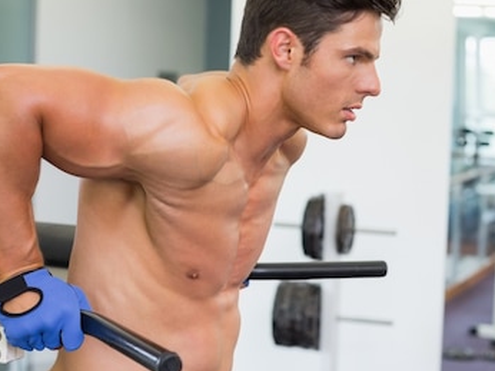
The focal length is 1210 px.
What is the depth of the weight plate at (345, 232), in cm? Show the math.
Opposite edges: (347, 204), (343, 254)
Physical size ≈ 14.6 cm
Apparent size = √((347 - 343)² + (254 - 204)²) = 50 px
Distance = focal length · physical size / apparent size = 1210 · 14.6 / 50 = 353.3 cm
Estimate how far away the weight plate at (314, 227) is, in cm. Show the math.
Opposite edges: (313, 196), (312, 258)
Physical size ≈ 17.8 cm
Apparent size = √((313 - 312)² + (258 - 196)²) = 62 px
Distance = focal length · physical size / apparent size = 1210 · 17.8 / 62 = 347.4 cm
